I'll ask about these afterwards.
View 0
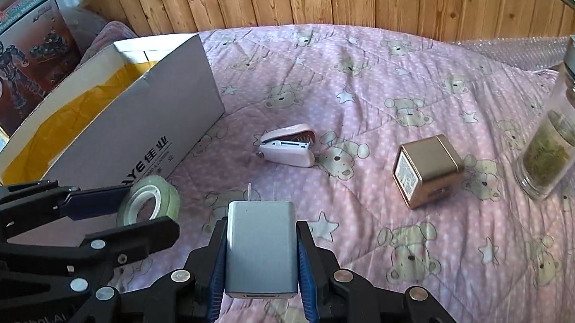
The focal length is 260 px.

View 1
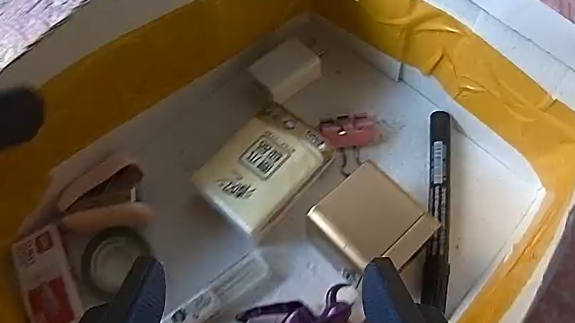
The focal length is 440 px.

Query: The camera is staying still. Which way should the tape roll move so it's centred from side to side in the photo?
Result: right
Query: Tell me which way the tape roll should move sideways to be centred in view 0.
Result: right
